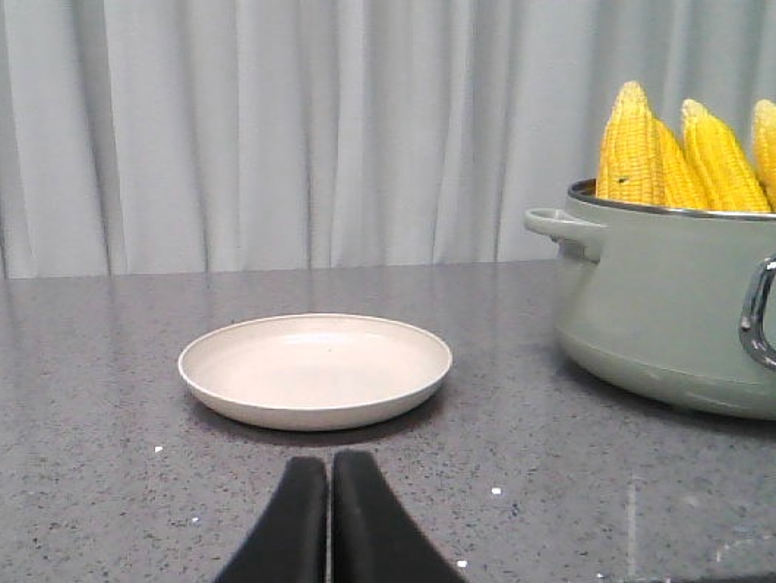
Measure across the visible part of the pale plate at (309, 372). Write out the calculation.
Actual size ≈ 18.7 cm
Opposite edges: (180, 372), (445, 372)
Size in the image = 445 − 180 = 265 px
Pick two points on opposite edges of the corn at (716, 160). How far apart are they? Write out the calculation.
Actual size ≈ 4.0 cm
Opposite edges: (694, 171), (741, 149)
Size in the image = √((741 − 694)² + (171 − 149)²) = 52 px
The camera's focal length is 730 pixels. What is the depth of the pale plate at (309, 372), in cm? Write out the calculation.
Distance from the camera = focal length × actual size ÷ size in the image = 730 × 18.7 ÷ 265 = 51.5 cm
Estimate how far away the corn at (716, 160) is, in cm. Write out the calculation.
Distance from the camera = focal length × actual size ÷ size in the image = 730 × 4.0 ÷ 52 = 56.2 cm
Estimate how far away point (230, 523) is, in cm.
37.1
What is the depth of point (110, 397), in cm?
53.0
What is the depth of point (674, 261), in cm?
44.2
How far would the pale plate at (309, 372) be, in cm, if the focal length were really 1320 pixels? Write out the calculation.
Distance from the camera = focal length × actual size ÷ size in the image = 1320 × 18.7 ÷ 265 = 93.1 cm
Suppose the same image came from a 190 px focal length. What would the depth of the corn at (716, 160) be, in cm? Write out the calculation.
Distance from the camera = focal length × actual size ÷ size in the image = 190 × 4.0 ÷ 52 = 14.6 cm
